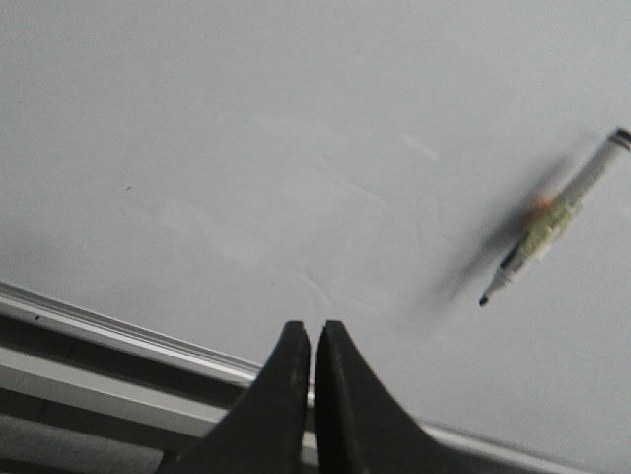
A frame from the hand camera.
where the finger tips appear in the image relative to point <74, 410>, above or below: above
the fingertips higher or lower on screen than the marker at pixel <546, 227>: lower
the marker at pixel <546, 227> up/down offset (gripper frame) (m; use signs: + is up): -0.036
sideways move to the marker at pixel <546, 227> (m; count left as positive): -0.140
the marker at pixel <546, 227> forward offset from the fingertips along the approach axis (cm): 17.1
